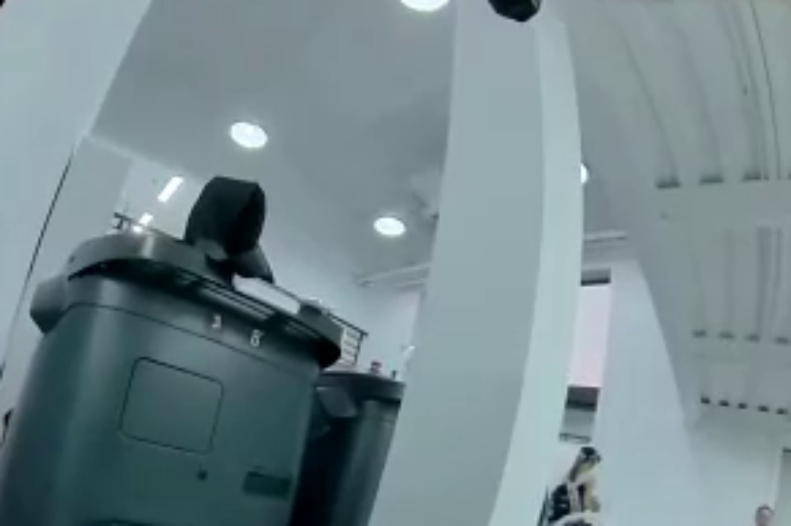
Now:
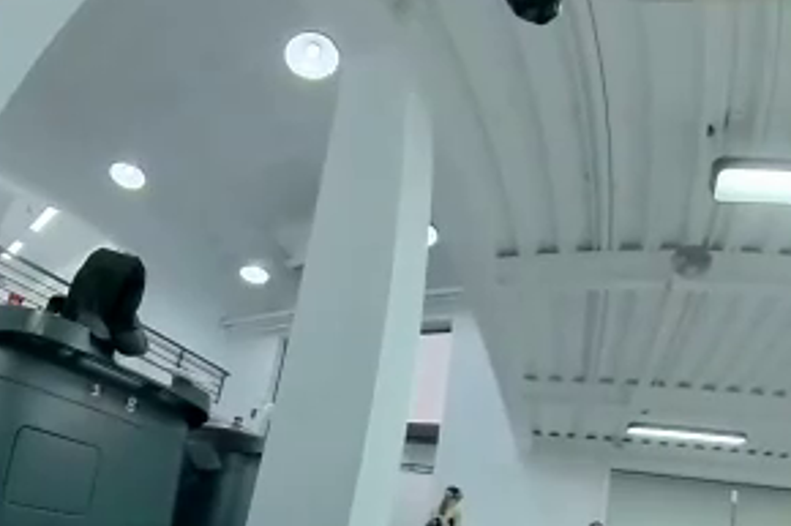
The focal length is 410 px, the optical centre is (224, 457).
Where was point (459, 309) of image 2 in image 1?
[620, 255]
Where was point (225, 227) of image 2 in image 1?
[355, 179]
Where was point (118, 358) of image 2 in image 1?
[238, 282]
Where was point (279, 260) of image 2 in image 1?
[415, 210]
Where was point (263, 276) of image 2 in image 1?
[398, 228]
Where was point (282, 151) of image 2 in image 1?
[407, 91]
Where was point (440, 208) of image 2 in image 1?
[590, 140]
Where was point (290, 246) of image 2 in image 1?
[425, 194]
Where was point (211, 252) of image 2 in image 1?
[343, 206]
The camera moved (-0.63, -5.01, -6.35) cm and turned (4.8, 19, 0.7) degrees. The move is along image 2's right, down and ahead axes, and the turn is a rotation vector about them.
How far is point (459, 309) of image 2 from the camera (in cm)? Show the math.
In image 1: (620, 255)
Lens distortion: too large to triangulate
Estimated depth ≈ 581.0 cm
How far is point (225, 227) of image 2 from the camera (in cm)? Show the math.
In image 1: (355, 179)
Lens distortion: too large to triangulate
Estimated depth ≈ 592.5 cm
